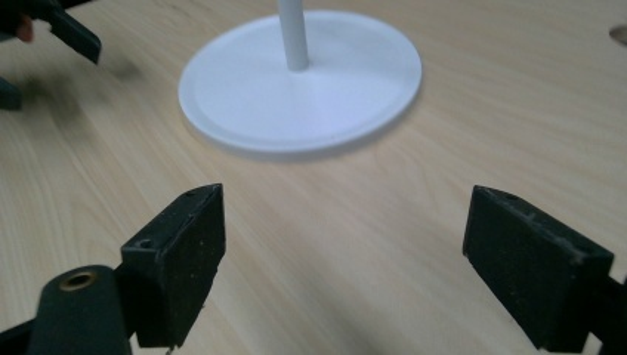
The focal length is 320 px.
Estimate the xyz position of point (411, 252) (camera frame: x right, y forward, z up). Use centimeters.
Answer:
(5.4, 17.7, -4.1)

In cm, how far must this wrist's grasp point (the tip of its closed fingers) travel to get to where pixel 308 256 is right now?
7.8

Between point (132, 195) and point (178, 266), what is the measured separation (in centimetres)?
17.6

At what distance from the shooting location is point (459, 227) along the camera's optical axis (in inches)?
7.24

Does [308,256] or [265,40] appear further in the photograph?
[265,40]

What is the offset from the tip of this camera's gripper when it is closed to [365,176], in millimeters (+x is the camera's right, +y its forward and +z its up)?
(26, 100, 7)

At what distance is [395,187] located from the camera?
0.673 feet

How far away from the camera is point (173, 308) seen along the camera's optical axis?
6.7cm

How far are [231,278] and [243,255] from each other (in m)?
0.015

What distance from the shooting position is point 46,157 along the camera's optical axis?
0.248 m

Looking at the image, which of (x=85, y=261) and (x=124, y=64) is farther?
(x=124, y=64)

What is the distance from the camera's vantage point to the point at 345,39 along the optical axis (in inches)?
12.06

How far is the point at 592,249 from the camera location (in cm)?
6.3

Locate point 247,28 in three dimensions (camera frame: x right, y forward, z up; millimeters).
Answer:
(-68, 332, 154)

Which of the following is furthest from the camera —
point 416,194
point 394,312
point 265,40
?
point 265,40

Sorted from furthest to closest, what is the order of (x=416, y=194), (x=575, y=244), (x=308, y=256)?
(x=416, y=194) → (x=308, y=256) → (x=575, y=244)

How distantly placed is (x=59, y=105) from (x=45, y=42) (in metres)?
0.152

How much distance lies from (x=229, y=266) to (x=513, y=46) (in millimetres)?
309

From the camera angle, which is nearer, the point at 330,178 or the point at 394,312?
the point at 394,312

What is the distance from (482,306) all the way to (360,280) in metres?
0.060

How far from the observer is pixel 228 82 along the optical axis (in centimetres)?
27.6

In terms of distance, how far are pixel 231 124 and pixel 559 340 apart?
21.9cm

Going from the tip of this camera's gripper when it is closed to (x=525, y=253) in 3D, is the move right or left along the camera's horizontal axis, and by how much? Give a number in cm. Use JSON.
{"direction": "right", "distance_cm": 4.1}

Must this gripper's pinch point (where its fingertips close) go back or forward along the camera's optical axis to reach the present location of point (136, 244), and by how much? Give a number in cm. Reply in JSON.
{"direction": "back", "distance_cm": 4.9}

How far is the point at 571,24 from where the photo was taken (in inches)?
12.10

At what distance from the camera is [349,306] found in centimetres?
16.1

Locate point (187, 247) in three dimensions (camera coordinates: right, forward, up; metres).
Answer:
(-0.028, 0.072, -0.016)
